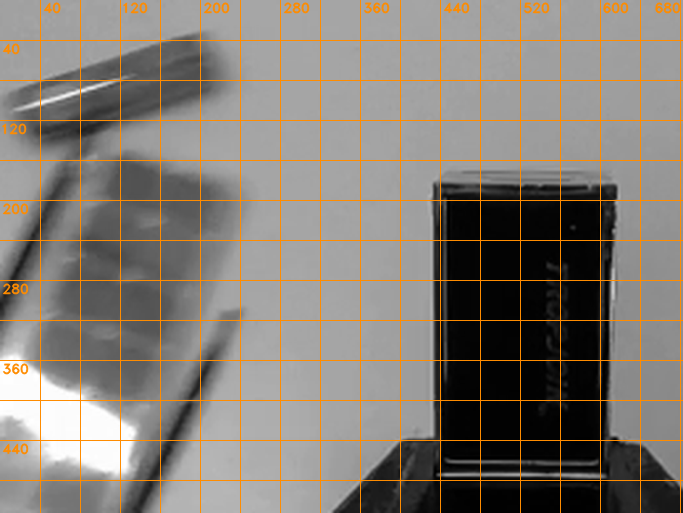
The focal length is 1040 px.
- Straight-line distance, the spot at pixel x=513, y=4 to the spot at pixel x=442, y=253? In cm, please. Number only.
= 32.0
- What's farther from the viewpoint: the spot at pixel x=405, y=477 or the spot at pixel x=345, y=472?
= spot at pixel x=345, y=472
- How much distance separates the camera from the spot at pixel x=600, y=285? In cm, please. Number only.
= 12.5
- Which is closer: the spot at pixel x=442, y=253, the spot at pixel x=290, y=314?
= spot at pixel x=442, y=253
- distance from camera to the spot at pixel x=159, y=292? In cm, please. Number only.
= 37.2
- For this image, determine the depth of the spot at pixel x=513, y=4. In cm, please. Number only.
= 42.5
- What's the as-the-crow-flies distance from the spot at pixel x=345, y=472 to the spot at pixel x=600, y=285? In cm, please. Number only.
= 24.7
